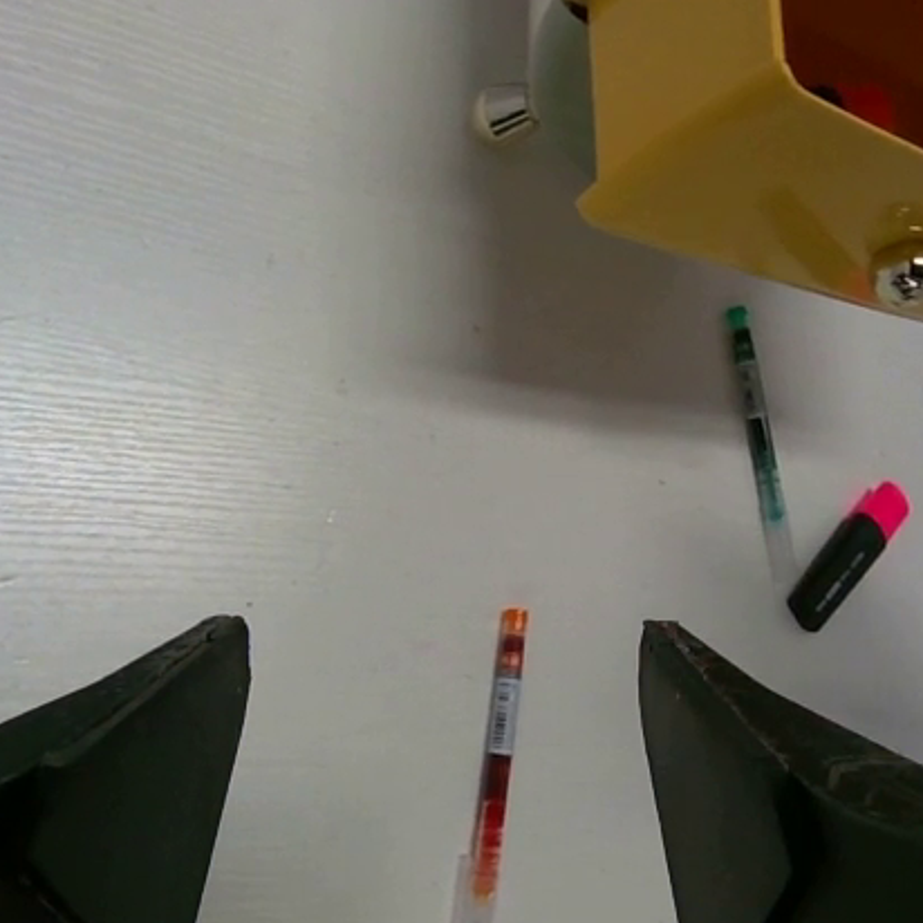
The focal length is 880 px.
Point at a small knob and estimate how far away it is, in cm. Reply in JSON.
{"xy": [903, 267], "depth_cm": 29.2}
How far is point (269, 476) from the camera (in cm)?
31.6
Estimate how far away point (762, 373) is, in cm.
46.3
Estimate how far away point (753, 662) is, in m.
0.434
